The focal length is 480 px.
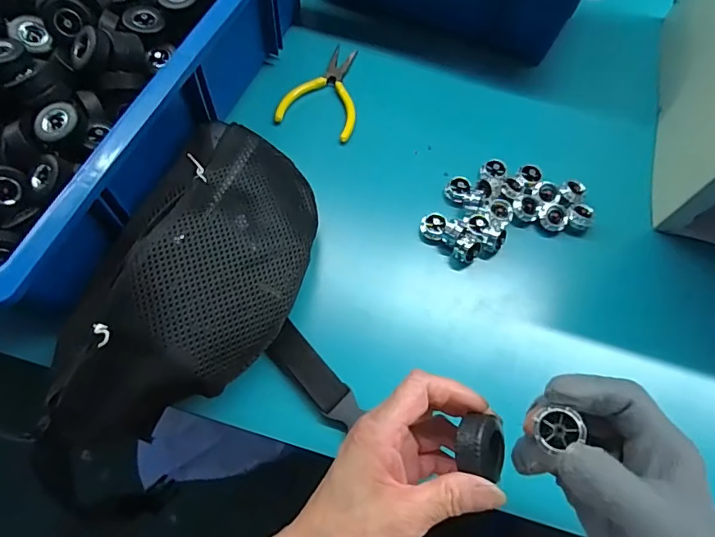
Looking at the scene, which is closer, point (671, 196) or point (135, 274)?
point (135, 274)

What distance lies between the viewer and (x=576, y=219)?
17.25 inches

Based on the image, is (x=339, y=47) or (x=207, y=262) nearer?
(x=207, y=262)

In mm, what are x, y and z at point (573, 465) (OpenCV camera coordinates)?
(106, 97, 236)

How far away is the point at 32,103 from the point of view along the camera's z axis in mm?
396

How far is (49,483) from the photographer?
369 millimetres

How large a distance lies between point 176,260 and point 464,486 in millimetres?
229

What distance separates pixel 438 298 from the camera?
421 millimetres

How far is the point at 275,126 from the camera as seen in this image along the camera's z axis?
478mm

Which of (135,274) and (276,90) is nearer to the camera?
(135,274)

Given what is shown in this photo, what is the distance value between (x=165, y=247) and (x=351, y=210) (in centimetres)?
17.7

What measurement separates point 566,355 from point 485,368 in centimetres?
7.1

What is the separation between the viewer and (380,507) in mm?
243

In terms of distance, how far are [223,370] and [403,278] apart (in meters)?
0.176

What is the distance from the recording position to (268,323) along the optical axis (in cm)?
35.0

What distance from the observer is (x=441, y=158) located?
18.91 inches

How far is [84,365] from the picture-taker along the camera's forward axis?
0.310 meters

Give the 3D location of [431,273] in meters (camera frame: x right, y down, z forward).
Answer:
(0.067, 0.005, 0.432)

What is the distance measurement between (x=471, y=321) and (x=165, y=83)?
308 millimetres

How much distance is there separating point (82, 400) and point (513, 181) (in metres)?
0.392

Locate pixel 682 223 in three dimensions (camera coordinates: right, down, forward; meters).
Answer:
(0.290, -0.040, 0.427)

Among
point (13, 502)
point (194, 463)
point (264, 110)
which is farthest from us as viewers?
point (13, 502)

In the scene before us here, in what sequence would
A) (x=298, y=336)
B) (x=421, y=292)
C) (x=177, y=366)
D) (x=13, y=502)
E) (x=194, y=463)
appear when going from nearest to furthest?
(x=177, y=366) < (x=298, y=336) < (x=421, y=292) < (x=194, y=463) < (x=13, y=502)
